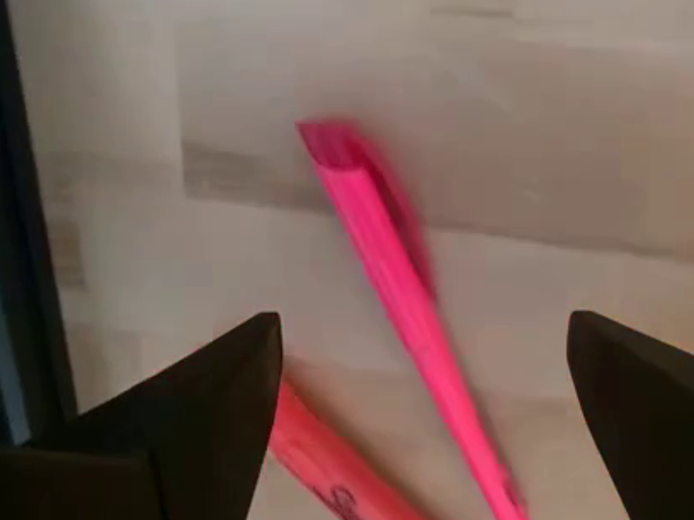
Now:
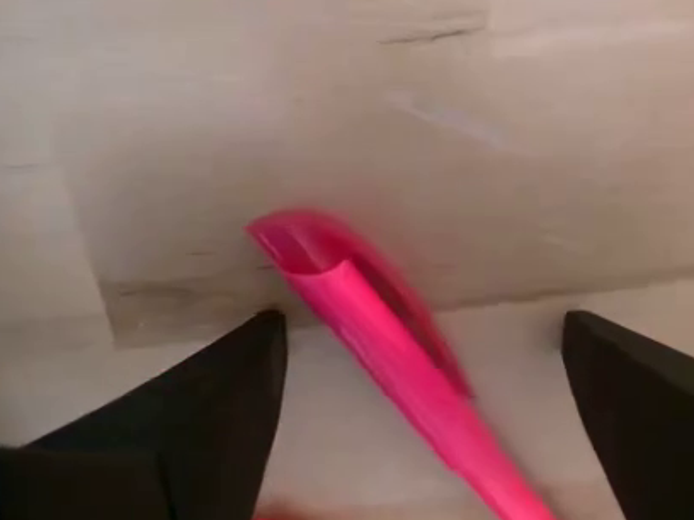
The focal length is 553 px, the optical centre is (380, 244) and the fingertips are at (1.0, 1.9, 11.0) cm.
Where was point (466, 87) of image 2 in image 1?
[489, 58]
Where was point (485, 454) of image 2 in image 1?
[438, 354]
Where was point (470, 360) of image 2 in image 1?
[439, 270]
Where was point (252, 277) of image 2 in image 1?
[293, 163]
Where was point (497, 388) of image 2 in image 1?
[456, 296]
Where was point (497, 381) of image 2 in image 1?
[457, 290]
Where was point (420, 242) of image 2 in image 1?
[424, 168]
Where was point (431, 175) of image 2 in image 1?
[444, 119]
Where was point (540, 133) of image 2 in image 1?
[537, 106]
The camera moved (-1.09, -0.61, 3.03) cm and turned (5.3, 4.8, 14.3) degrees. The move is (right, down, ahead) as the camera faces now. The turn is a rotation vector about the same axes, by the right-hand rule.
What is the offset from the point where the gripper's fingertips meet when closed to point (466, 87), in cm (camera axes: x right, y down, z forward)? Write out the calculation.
Match in image 1: (489, 58)
Lens distortion: small
With the camera's turn undone = (489, 58) rotated by (-5.3, -4.8, -14.3) degrees = (399, 100)
Parallax in x = 399 - 466 = -67 px
Pixels from centre = 399 - 380 = 19 px
Depth = (focal length × move right - pixels from centre × move ahead) / parallax = (553 × (-1.09) - 19 × 3.03) / (-67) = (-602.77 - 57.57) / (-67) = -660.34 / (-67) = 9.9 cm
Right of the camera = (x - centre x) × depth / focal length = (466 - 380) × 9.9 / 553 = 1.5 cm
Down from the camera = (y - centre y) × depth / focal length = (87 - 244) × 9.9 / 553 = -2.8 cm
Offset = (right, down, depth) - fingertips = (1.5, -2.8, 9.9) - (1.0, 1.9, 11.0) = (0.5, -4.7, -1.1) cm
If I closed now, would that point be between the fingertips? no
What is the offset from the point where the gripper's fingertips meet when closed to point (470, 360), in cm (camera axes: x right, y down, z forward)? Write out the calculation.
Match in image 1: (439, 270)
Lens distortion: small
With the camera's turn undone = (439, 270) rotated by (-5.3, -4.8, -14.3) degrees = (404, 311)
Parallax in x = 404 - 470 = -66 px
Pixels from centre = 404 - 380 = 24 px
Depth = (focal length × move right - pixels from centre × move ahead) / parallax = (553 × (-1.09) - 24 × 3.03) / (-66) = (-602.77 - 72.72) / (-66) = -675.49 / (-66) = 10.2 cm
Right of the camera = (x - centre x) × depth / focal length = (470 - 380) × 10.2 / 553 = 1.7 cm
Down from the camera = (y - centre y) × depth / focal length = (360 - 244) × 10.2 / 553 = 2.1 cm
Offset = (right, down, depth) - fingertips = (1.7, 2.1, 10.2) - (1.0, 1.9, 11.0) = (0.7, 0.2, -0.8) cm
If I closed now, would that point be between the fingertips? yes
